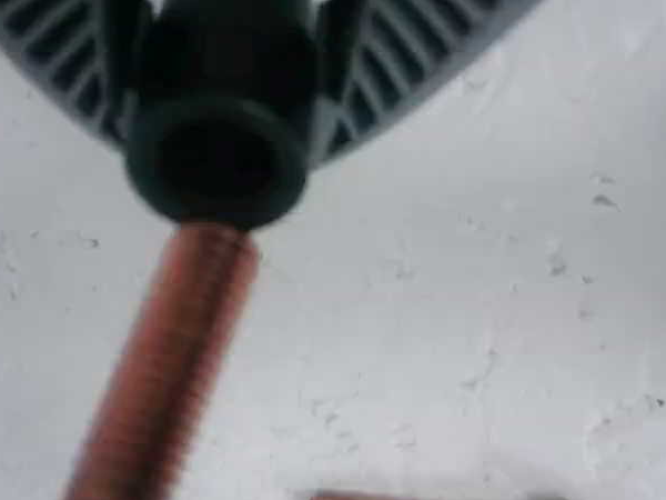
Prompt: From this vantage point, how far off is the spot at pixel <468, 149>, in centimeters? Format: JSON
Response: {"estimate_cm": 25.2}

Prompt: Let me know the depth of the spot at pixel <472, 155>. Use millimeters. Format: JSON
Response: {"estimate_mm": 252}

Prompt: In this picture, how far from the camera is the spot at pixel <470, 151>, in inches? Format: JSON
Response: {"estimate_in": 9.9}

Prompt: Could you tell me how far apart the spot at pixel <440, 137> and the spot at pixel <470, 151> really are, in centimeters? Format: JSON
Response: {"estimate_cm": 1.7}

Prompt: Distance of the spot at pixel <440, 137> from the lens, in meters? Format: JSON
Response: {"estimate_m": 0.253}

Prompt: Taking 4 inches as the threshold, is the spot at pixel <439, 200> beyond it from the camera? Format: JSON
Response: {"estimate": true}

